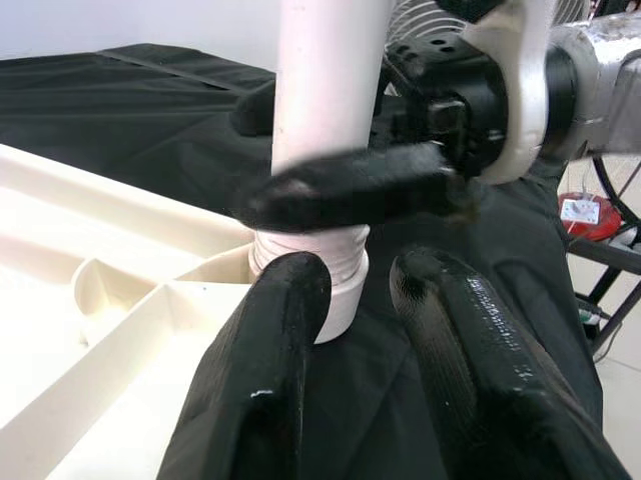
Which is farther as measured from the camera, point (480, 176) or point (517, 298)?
point (517, 298)

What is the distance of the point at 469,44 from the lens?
150 millimetres

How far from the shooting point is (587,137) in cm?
15.8

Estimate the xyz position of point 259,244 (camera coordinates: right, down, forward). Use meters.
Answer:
(-0.026, 0.002, 0.171)

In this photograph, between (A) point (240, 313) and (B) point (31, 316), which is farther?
(B) point (31, 316)

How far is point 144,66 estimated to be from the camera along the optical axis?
53.0 cm

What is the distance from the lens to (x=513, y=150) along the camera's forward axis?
145mm

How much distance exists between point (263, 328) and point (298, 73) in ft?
0.327

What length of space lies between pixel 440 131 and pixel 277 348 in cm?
11.2

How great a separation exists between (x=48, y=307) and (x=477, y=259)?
24.6 centimetres

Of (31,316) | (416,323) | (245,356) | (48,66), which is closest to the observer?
(245,356)

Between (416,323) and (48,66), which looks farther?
(48,66)

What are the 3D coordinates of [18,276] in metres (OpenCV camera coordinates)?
(-0.148, 0.018, 0.195)

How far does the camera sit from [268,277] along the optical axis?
0.267ft

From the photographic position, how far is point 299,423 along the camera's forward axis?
0.063 m

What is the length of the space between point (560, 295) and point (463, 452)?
238 millimetres

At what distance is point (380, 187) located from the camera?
12.2cm

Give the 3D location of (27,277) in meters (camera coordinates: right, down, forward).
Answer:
(-0.144, 0.019, 0.196)

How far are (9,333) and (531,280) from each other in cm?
28.9

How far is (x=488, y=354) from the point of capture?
0.059 m

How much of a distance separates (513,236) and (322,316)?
256 millimetres

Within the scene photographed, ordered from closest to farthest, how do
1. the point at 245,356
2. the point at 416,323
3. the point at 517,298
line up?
the point at 245,356, the point at 416,323, the point at 517,298

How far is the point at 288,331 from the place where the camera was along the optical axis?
0.066 meters
